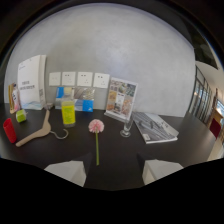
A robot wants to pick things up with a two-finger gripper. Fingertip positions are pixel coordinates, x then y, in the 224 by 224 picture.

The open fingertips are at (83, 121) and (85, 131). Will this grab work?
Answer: No

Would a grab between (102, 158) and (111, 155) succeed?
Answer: No

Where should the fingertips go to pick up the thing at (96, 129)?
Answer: [[86, 126], [105, 128]]

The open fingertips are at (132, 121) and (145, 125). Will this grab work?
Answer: No

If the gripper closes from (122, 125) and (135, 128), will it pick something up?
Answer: No

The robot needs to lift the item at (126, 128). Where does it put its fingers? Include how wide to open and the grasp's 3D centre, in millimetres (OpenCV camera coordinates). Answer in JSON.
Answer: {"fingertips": [[123, 118], [135, 123]], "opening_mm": 59, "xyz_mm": [74, 38, 370]}

